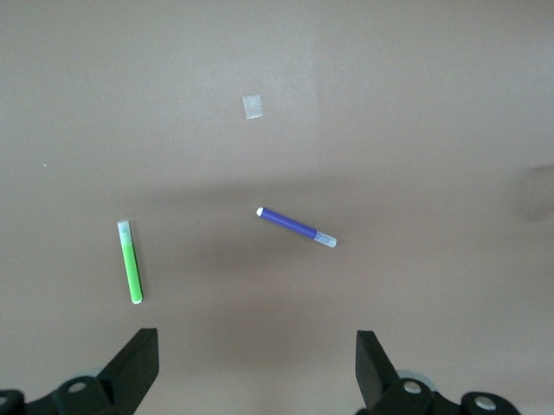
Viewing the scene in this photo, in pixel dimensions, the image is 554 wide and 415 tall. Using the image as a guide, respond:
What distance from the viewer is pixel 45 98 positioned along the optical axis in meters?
0.448

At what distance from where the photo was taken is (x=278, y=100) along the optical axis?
1.552 ft

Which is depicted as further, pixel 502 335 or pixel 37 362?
pixel 502 335

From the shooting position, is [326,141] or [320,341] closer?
[326,141]

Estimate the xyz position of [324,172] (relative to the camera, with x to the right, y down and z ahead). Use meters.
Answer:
(0.067, -0.058, 0.503)

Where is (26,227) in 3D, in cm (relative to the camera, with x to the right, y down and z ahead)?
(-37.2, 2.4, 48.8)

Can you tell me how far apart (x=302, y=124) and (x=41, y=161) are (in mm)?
373

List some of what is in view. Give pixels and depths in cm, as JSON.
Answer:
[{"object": "purple pen", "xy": [296, 226], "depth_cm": 51.2}]

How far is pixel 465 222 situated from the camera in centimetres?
54.0

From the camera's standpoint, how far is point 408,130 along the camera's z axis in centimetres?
49.8

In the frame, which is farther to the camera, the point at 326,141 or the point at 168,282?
the point at 168,282

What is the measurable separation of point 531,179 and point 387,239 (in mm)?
250

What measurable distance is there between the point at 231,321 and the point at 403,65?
1.547ft

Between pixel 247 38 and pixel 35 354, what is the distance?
0.589 metres

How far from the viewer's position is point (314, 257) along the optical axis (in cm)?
53.4

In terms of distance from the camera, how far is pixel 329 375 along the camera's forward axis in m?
0.591

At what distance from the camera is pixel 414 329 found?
580 millimetres

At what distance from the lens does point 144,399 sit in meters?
0.572
